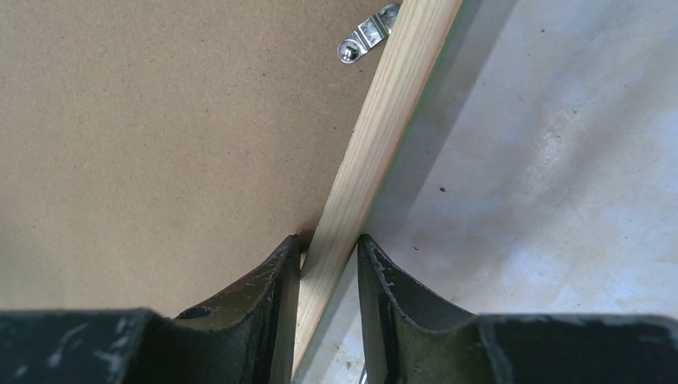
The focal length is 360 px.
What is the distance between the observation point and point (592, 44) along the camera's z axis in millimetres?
102

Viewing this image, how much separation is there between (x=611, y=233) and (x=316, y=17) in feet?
0.40

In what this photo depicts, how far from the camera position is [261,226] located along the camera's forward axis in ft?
0.51

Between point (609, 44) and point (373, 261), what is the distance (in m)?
0.09

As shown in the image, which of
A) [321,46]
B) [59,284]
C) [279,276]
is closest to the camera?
[279,276]

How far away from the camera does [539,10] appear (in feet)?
0.34

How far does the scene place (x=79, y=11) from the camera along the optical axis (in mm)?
146

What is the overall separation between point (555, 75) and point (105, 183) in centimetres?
19.6

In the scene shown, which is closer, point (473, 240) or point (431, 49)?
point (431, 49)

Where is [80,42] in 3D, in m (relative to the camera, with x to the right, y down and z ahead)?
(-0.110, -0.063, 0.152)

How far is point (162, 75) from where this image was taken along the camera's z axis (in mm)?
143

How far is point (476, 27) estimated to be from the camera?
0.11 m

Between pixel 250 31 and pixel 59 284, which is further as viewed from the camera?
pixel 59 284

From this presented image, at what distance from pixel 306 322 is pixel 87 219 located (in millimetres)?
134

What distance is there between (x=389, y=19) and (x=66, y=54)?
0.14m

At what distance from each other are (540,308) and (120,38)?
0.20 metres

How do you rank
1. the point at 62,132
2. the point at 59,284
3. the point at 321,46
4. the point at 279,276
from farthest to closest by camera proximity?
1. the point at 59,284
2. the point at 62,132
3. the point at 321,46
4. the point at 279,276

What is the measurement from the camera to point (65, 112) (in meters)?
0.17

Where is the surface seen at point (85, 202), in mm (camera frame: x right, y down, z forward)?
(-134, 6, 188)

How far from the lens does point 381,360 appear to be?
0.08 metres

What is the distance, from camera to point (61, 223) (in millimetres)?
203

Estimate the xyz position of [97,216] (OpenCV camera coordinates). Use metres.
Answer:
(-0.128, 0.013, 0.189)
